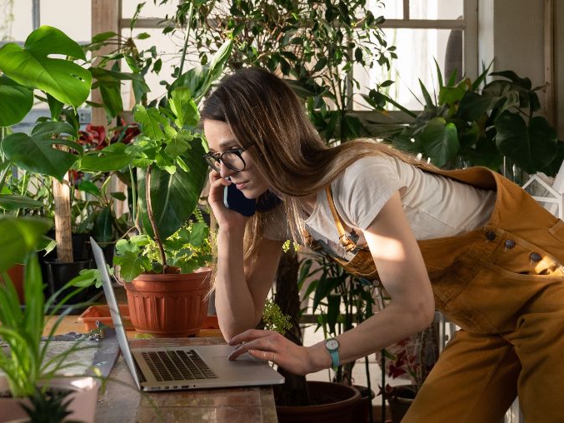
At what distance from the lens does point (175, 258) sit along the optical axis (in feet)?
6.87

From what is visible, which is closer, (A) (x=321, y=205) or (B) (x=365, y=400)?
(A) (x=321, y=205)

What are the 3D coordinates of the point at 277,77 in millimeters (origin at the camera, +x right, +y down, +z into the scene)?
(-10, -282, 1718)

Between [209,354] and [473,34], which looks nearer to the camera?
[209,354]

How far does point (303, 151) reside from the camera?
5.65 ft

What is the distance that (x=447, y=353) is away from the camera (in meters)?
1.99

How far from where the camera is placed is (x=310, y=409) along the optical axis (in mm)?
2677

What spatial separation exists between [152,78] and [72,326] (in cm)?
148

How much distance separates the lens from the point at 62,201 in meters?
2.55

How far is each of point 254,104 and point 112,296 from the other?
56 centimetres

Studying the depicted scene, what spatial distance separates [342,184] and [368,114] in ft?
5.33

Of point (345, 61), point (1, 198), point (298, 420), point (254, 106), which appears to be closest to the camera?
point (254, 106)

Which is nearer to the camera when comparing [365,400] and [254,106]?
[254,106]

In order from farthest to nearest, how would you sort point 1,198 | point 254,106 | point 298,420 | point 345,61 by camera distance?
point 345,61 → point 298,420 → point 1,198 → point 254,106

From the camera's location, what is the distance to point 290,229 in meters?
1.89

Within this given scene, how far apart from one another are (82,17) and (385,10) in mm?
1239

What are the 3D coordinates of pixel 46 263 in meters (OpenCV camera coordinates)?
(-0.75, 0.17, 2.59)

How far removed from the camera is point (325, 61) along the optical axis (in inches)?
112

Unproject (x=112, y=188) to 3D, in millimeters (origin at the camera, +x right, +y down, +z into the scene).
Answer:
(-682, -92, 3280)

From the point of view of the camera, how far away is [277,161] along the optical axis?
1.65 metres

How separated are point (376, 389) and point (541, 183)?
148 cm

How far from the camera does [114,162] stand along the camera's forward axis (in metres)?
1.98

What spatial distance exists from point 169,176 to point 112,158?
222 millimetres
